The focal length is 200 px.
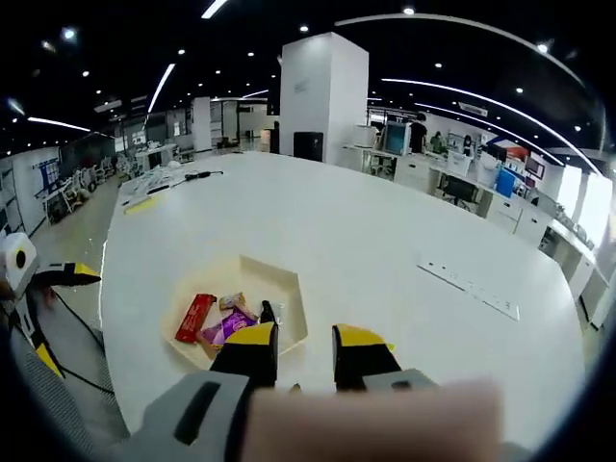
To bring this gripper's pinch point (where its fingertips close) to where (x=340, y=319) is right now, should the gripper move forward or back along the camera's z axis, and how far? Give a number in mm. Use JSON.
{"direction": "forward", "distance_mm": 146}

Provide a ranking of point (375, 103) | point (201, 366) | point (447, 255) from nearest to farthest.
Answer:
point (201, 366)
point (447, 255)
point (375, 103)

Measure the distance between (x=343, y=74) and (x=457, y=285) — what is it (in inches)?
119.80

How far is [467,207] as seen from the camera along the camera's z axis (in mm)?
2504

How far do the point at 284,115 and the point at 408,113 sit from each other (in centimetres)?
457.5

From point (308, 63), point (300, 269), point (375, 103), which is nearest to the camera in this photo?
point (300, 269)

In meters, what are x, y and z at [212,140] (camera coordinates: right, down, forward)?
(-3.126, -3.179, 5.733)

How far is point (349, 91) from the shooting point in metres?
2.438

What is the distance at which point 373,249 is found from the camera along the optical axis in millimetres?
429

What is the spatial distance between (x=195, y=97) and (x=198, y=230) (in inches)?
273.28

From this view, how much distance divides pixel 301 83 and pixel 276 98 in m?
0.640

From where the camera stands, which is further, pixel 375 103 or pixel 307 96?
pixel 375 103

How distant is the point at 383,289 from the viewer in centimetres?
32.7

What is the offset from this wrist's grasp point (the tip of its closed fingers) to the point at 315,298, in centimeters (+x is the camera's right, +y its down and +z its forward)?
(0.3, 4.4, 18.0)

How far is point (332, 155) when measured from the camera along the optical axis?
2754mm

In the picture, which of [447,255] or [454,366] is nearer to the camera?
[454,366]

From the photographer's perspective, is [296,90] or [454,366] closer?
[454,366]

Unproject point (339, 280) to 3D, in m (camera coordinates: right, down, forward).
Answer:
(0.058, 0.079, 0.345)

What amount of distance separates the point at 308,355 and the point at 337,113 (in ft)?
9.722

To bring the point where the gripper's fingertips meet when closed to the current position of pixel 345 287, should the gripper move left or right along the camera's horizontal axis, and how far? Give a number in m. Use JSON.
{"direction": "right", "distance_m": 0.055}

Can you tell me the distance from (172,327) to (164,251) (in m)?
0.238

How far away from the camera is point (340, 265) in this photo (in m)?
0.381

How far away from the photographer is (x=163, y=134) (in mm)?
4595

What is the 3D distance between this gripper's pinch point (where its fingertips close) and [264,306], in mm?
166

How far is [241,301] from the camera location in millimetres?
272

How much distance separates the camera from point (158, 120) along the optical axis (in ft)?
14.054

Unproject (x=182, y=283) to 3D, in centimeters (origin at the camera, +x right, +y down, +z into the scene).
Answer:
(-19.5, 7.6, 27.3)
